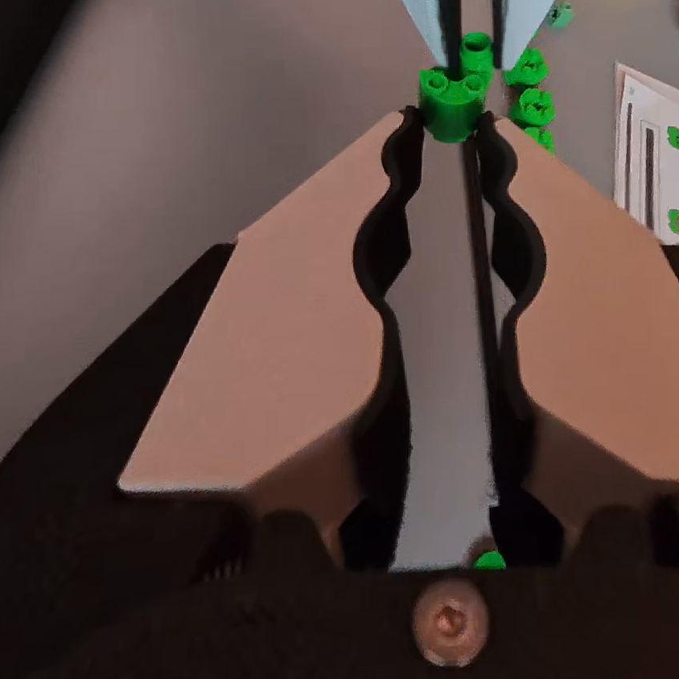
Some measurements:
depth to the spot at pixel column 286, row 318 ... 9 cm
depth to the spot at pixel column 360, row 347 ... 8 cm
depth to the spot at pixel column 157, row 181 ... 20 cm
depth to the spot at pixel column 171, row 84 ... 21 cm
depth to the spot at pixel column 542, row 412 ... 7 cm
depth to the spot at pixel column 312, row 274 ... 9 cm
